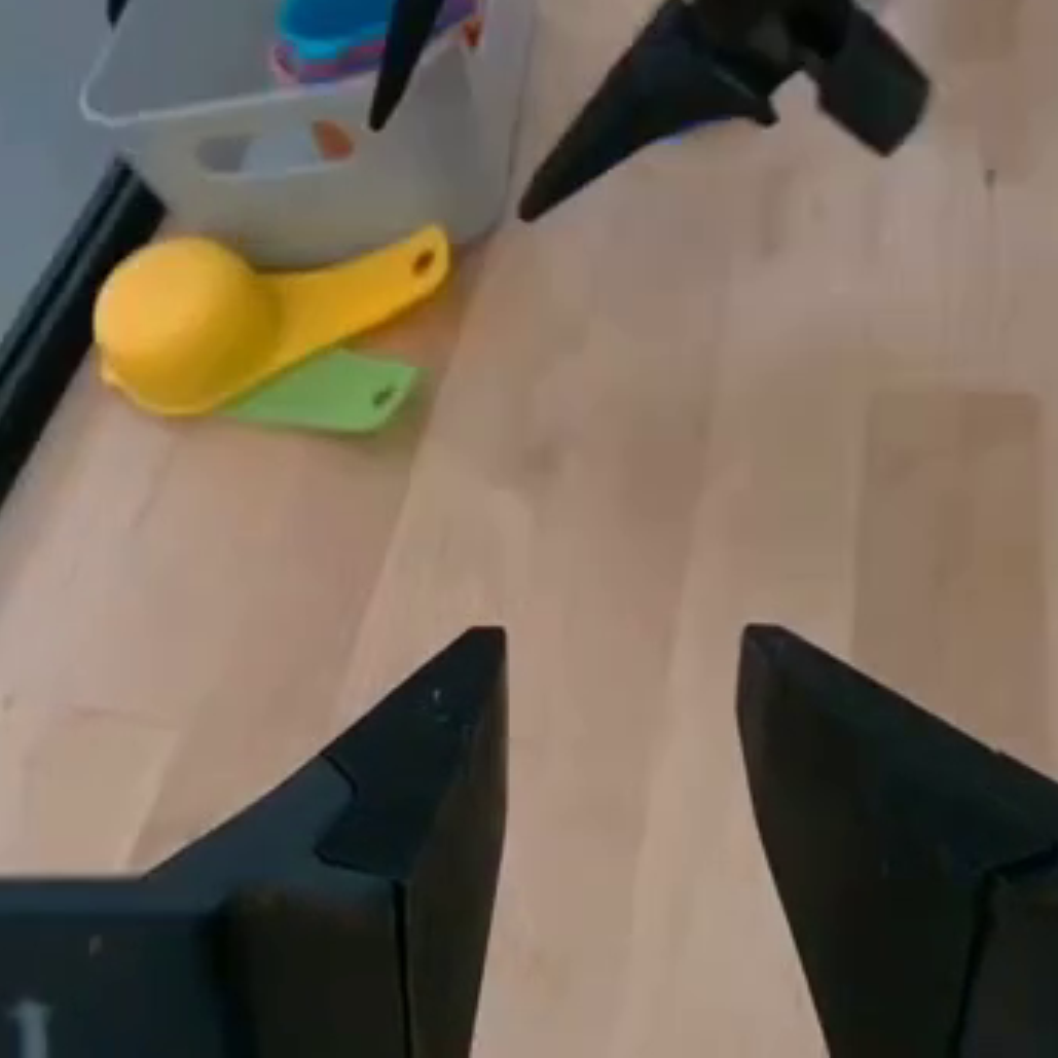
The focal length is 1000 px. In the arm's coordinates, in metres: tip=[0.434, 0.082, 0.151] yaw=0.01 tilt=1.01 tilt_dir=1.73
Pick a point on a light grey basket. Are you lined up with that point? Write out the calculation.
Light grey basket: at (208, 121)
Going straight down, the gripper lands at: (738, 983)
Error right in the picture ≈ -0.145 m
Error up in the picture ≈ 0.264 m
Picture right, in the arm's axes = (cos(yaw), sin(yaw)) = (cos(0.01), sin(0.01)) = (1.000, 0.010)
Picture up, in the arm's axes = (-sin(yaw), cos(yaw)) = (-0.010, 1.000)
Move = error right · picture right + error up · picture up = -0.145 · (1.000, 0.010) + 0.264 · (-0.010, 1.000) = (-0.148, 0.263) m
New position = tip + move = (0.434, 0.082) + (-0.148, 0.263) = (0.286, 0.345) m
Distance to move = √((-0.148)² + 0.263²) = 0.302 m
Lined up (within 0.02 m)? 0.302 ≥ 0.02, so no
